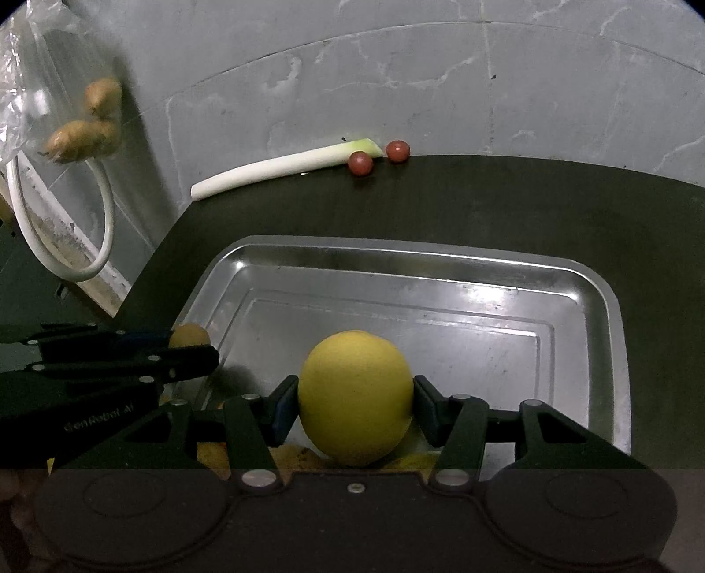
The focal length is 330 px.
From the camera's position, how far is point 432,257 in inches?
8.16

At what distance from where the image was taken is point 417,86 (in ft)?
0.825

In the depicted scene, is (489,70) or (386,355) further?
(489,70)

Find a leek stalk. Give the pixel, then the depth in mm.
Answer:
(286,167), 336 mm

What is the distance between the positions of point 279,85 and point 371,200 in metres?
0.159

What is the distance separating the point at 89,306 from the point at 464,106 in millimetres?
713

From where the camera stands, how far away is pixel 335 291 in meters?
0.227

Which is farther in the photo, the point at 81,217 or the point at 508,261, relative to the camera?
the point at 81,217

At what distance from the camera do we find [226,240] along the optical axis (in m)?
0.304

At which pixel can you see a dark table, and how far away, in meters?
(484,212), 0.245 meters

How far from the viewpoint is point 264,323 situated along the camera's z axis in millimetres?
227

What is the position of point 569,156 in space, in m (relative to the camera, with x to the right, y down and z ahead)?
(0.211, -0.149, 0.258)

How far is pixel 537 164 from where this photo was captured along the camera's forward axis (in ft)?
0.878

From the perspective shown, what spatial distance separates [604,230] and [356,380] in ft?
0.762

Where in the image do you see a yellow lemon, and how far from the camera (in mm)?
(356, 397), 120 mm

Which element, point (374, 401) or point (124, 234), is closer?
point (374, 401)

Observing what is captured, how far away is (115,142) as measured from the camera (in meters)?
0.291

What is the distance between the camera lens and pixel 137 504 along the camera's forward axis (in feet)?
0.130

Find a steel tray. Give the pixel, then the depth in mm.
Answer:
(441, 264), 207 mm

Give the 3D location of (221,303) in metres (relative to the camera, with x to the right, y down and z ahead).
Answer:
(-0.110, -0.002, 0.248)

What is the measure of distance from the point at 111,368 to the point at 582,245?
301 millimetres
